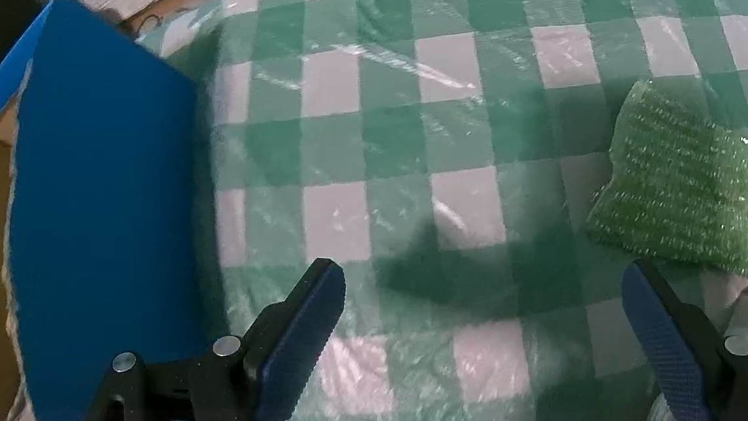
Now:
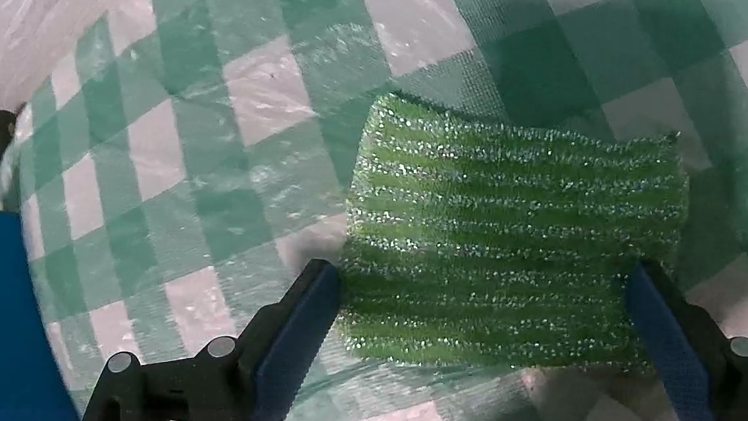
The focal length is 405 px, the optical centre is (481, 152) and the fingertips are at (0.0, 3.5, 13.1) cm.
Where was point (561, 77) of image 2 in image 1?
[737, 105]
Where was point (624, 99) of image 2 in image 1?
out of view
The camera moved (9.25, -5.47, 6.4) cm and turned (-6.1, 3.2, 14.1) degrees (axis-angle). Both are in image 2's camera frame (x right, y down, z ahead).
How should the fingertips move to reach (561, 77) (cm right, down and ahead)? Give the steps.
Same point in image 1: (737, 105)
Lens distortion: too large to triangulate
Depth ≈ 12.8 cm
Right of the camera = (x - centre x) · depth / focal length = (561 - 481) · 12.8 / 405 = 2.5 cm
Down from the camera = (y - centre y) · depth / focal length = (77 - 152) · 12.8 / 405 = -2.4 cm
Offset = (right, down, depth) - fingertips = (2.5, -2.4, 12.8) - (0.0, 3.5, 13.1) = (2.5, -5.9, -0.3) cm
Would the fingertips close on that exact spot? no
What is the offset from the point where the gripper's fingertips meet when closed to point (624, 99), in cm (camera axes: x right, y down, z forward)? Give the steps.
Same point in image 1: out of view, so can't triangulate
Depth ≈ 12.7 cm
Right of the camera ≈ 4.7 cm
Down from the camera ≈ -1.8 cm
Offset = (right, down, depth) - fingertips = (4.7, -1.8, 12.7) - (0.0, 3.5, 13.1) = (4.7, -5.3, -0.4) cm
Would the fingertips close on that exact spot? no
